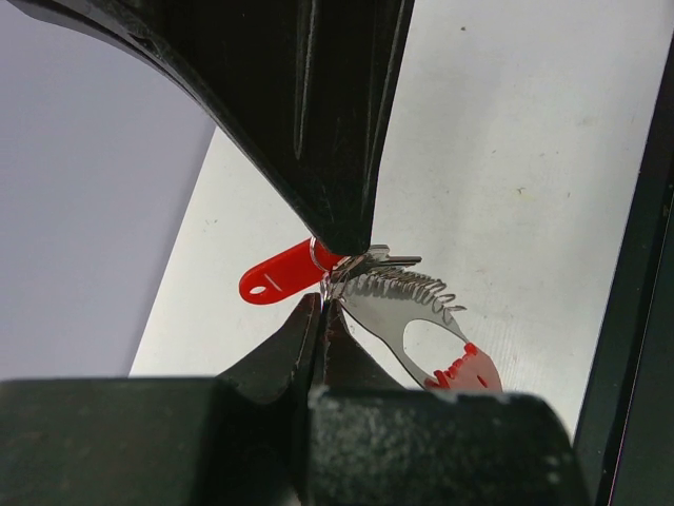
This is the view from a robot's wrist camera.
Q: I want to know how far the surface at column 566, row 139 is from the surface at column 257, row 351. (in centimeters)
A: Around 48.2 cm.
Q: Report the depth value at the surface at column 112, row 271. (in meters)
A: The camera is 0.715 m from the surface at column 112, row 271.
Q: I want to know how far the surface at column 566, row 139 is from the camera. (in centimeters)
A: 45.7 cm, roughly.
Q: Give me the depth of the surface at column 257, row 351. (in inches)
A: The depth is 3.6 in.
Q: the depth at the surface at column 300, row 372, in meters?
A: That's 0.081 m.
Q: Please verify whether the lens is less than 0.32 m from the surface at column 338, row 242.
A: yes
